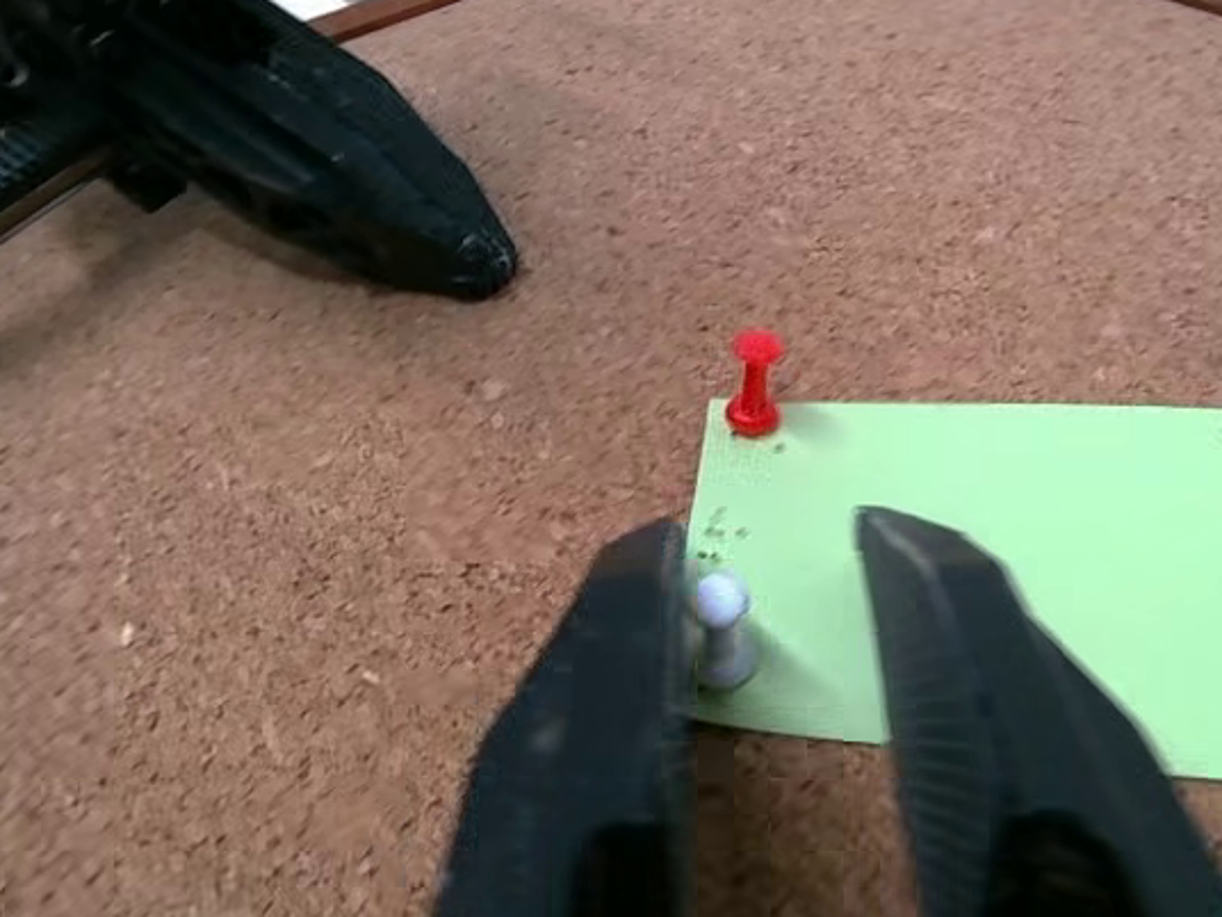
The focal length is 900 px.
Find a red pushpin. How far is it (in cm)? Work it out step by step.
Position in the image: (751, 414)
Edge pixels: (751, 436), (755, 332)
Apparent span = √((755 − 751)² + (436 − 332)²) = 104 px
Physical span ≈ 1.4 cm
Depth = focal length × physical span / apparent span = 900 × 1.4 / 104 = 12.1 cm
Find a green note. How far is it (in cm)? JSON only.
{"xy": [1166, 539], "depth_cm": 10.5}
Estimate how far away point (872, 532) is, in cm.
9.8
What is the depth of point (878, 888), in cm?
8.3
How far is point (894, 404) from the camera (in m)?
0.125
